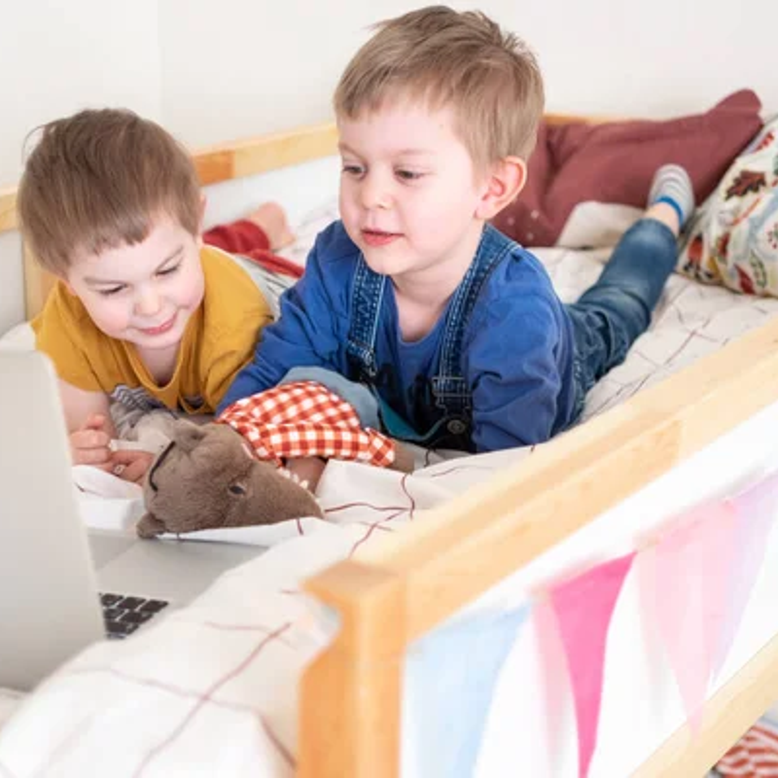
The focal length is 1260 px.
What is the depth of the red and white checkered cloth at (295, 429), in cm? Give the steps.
Edges: (217, 420), (395, 460)
Real size ~ 15.8 cm
Apparent size = sqrt((395 - 217)**2 + (460 - 420)**2) = 182 px
Distance from the camera = focal length * real size / apparent size = 1260 * 15.8 / 182 = 109.4 cm
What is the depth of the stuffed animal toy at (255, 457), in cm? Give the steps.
Edges: (142, 487), (398, 450)
Real size ~ 19.2 cm
Apparent size = sqrt((398 - 142)**2 + (487 - 450)**2) = 259 px
Distance from the camera = focal length * real size / apparent size = 1260 * 19.2 / 259 = 93.4 cm
